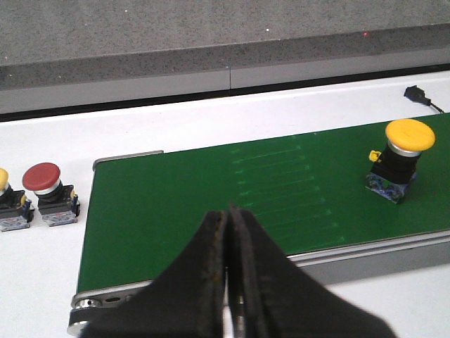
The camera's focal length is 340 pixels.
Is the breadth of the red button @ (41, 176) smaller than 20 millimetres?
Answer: no
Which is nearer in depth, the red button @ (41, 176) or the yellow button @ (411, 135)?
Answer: yellow button
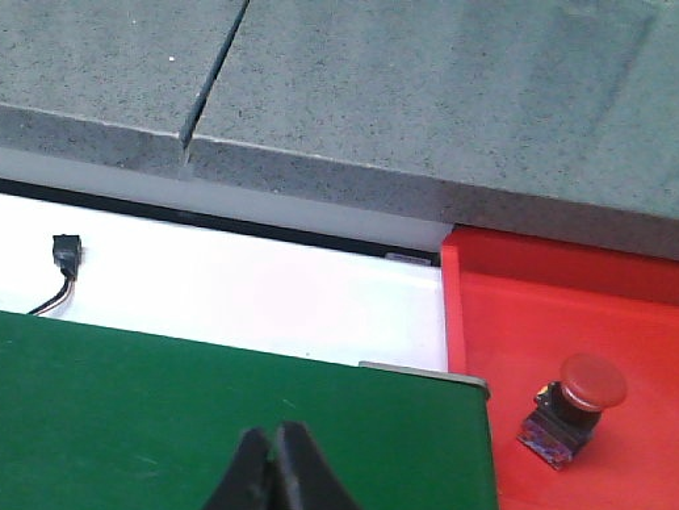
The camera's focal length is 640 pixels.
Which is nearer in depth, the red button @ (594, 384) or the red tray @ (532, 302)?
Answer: red button
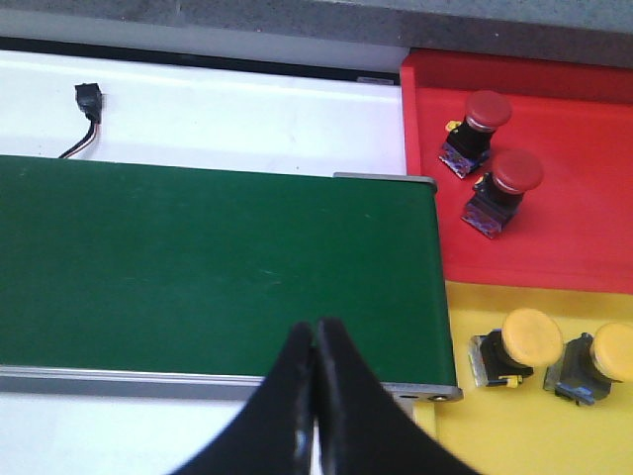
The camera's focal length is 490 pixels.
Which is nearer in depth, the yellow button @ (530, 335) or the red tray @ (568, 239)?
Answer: yellow button
